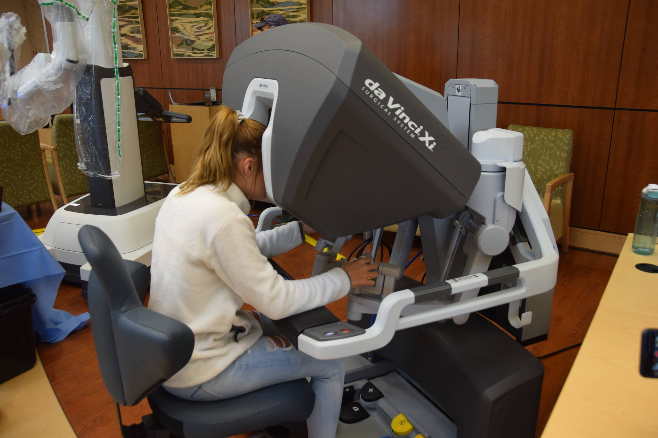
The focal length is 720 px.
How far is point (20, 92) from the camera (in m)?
3.664
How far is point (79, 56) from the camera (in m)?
3.734
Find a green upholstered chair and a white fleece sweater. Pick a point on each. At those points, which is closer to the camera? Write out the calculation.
Green upholstered chair: at (551, 172), depth ≈ 445.1 cm
White fleece sweater: at (226, 276), depth ≈ 226.3 cm
Comparison: 226.3 < 445.1
Answer: white fleece sweater
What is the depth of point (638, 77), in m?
4.162
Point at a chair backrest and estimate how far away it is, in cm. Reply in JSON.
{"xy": [129, 326], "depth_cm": 207.1}
